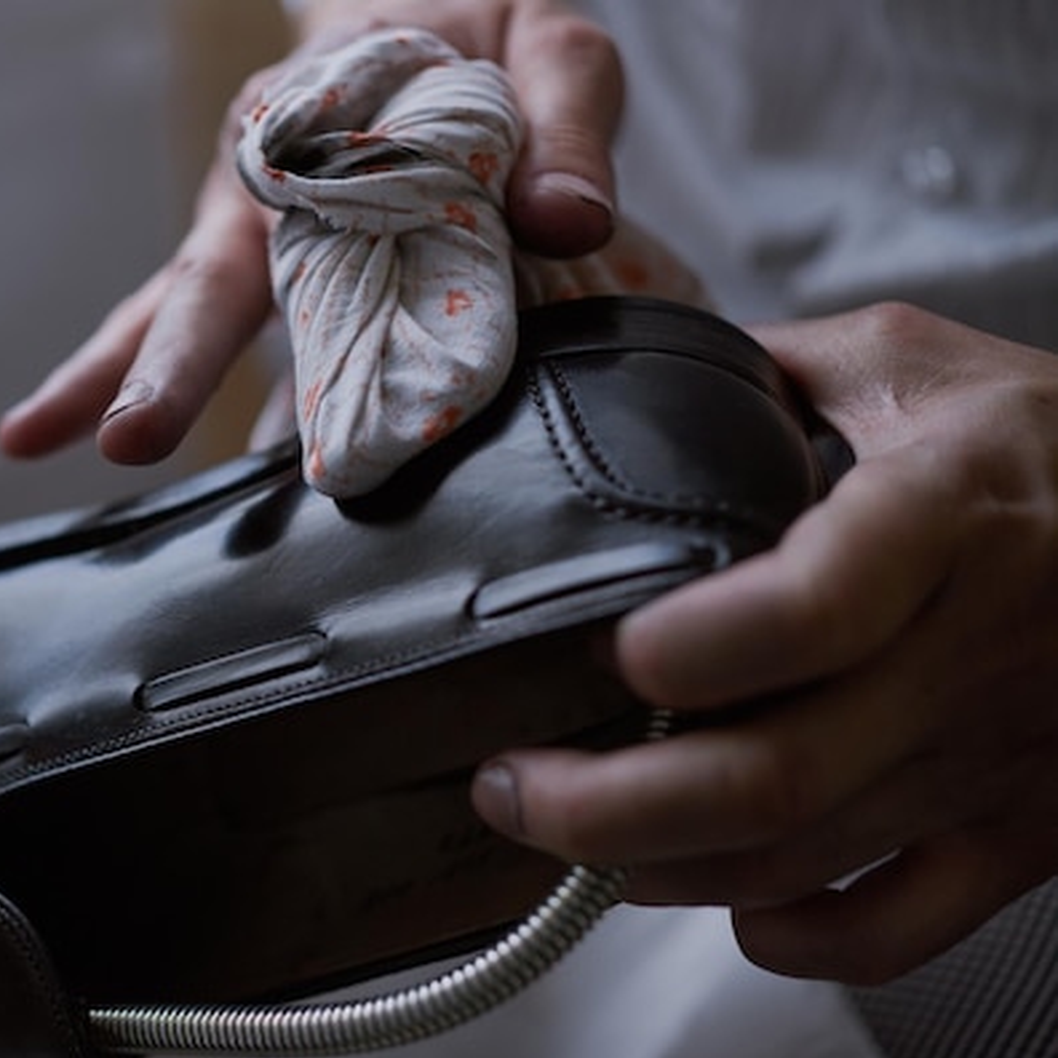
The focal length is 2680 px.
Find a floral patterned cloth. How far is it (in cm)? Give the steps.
Pixel: (404, 249)
Endpoints: (388, 30), (420, 447)
Size in pixels = √((420 - 388)² + (447 - 30)²) = 418 px
Real size ≈ 7.5 cm
Depth = focal length · real size / size in pixels = 2680 · 7.5 / 418 = 48.1 cm
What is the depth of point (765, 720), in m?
0.409
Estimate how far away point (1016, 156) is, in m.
0.613
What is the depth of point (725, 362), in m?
0.462
